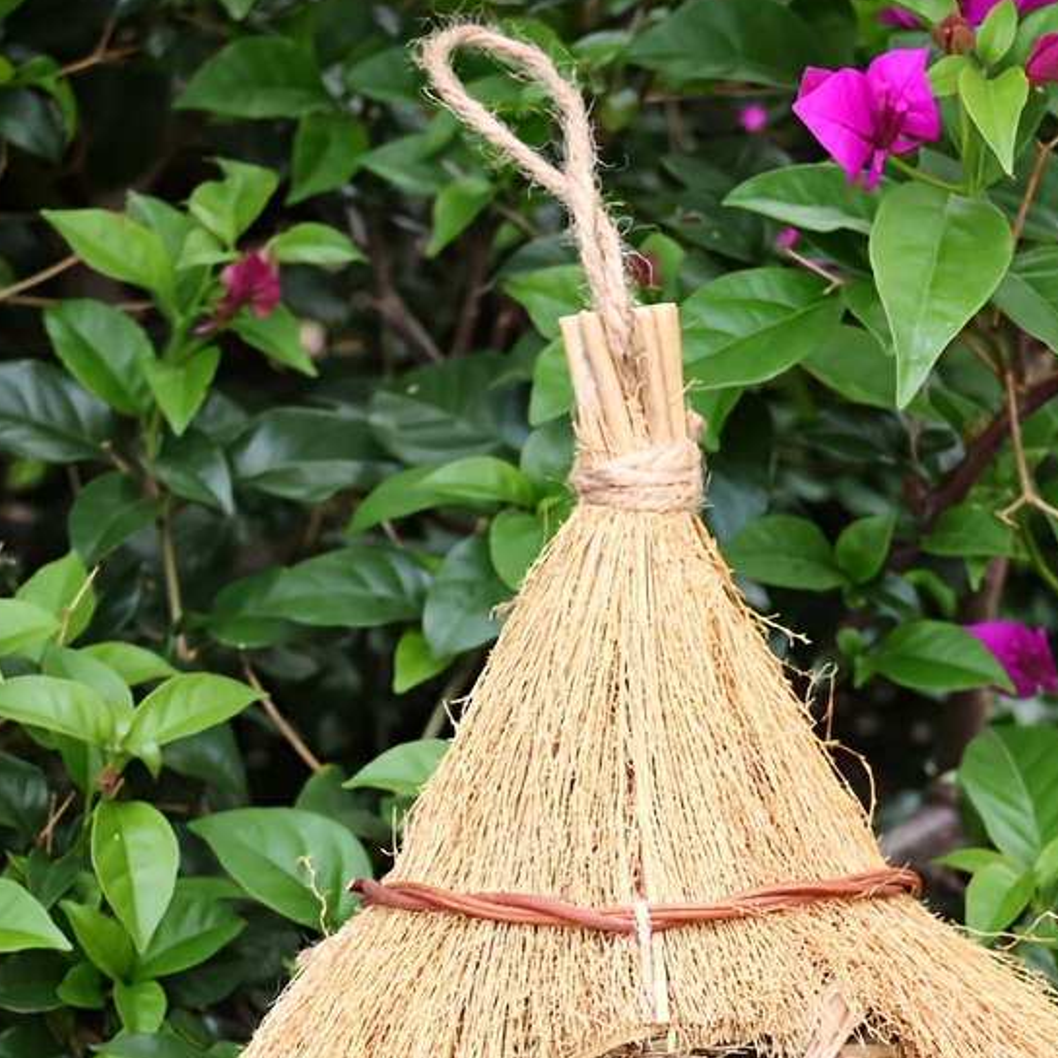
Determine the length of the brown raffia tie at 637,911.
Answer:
Approximately 4.9 in.
